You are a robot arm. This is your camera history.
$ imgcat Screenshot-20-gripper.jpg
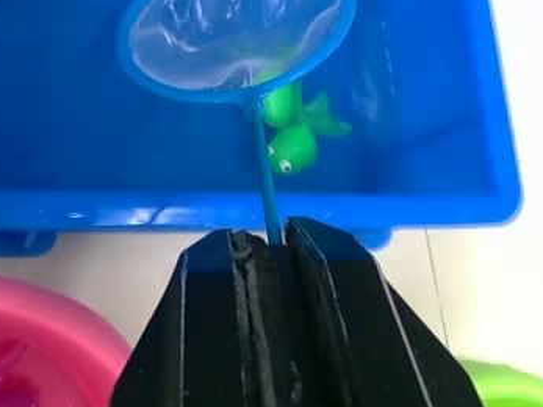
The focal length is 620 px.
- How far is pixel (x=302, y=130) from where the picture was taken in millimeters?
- 249 millimetres
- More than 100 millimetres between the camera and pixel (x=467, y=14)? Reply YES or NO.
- YES
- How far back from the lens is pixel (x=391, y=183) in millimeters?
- 263 millimetres
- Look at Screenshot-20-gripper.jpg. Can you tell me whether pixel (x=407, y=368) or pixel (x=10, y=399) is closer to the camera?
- Pixel (x=407, y=368)
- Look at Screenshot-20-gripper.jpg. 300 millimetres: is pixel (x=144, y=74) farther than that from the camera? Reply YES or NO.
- NO
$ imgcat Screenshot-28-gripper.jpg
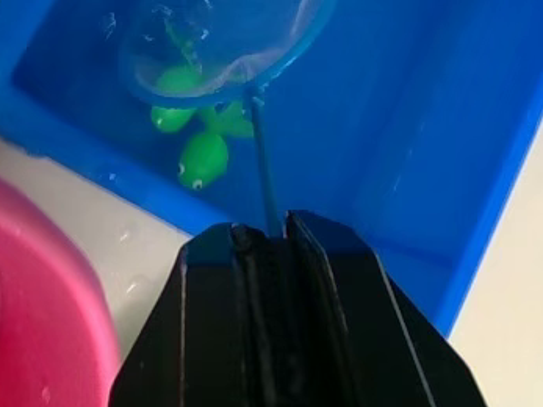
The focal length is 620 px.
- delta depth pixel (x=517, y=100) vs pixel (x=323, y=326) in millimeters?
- 180 millimetres
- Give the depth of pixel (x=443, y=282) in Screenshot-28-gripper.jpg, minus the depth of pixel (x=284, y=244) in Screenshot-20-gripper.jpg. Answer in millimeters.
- 146 millimetres
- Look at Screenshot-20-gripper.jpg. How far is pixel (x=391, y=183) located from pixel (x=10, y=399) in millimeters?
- 168 millimetres
